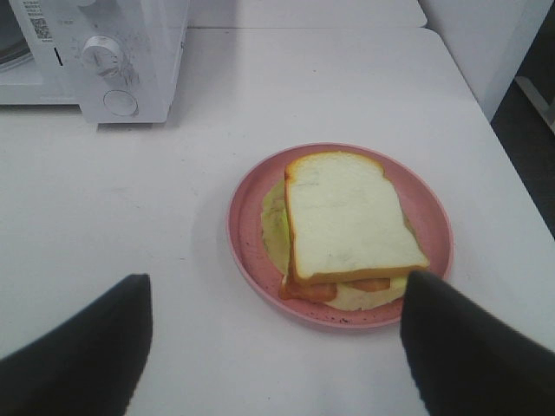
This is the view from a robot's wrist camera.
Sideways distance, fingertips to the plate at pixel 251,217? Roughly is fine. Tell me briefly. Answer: 0.02 m left to line up with the plate at pixel 251,217.
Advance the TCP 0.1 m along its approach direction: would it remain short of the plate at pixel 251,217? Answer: Yes
